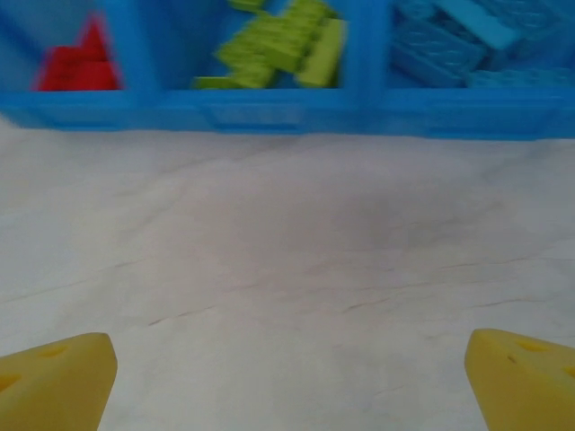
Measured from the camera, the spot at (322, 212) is 25.9 cm away.
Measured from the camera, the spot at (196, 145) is 30.1 cm away.
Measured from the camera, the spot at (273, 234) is 25.9 cm away.
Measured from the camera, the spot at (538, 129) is 22.1 cm away.
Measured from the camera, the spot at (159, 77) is 24.5 cm away.
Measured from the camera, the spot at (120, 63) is 23.6 cm away.
